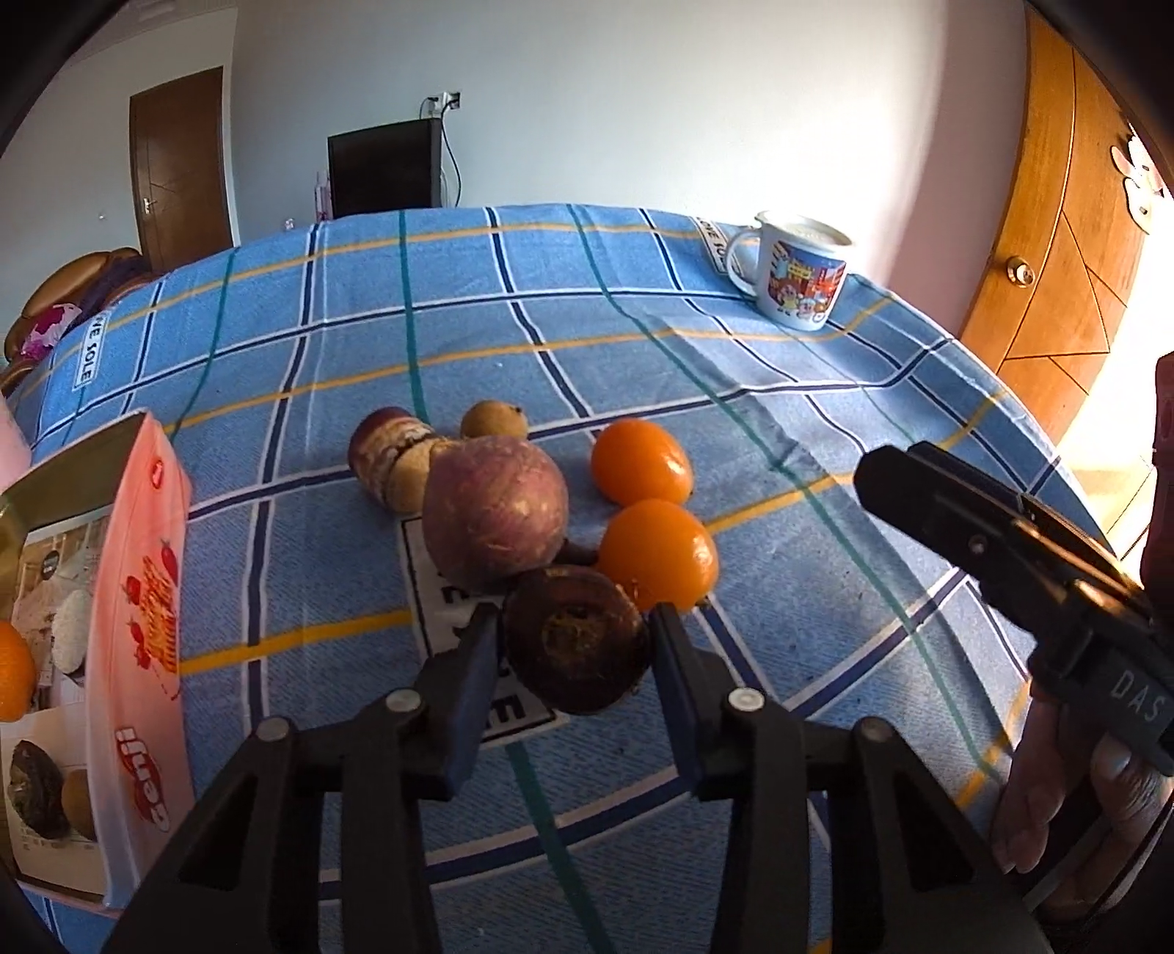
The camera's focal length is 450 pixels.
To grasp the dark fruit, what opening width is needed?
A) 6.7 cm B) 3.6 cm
B
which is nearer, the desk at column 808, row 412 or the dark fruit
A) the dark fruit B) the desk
A
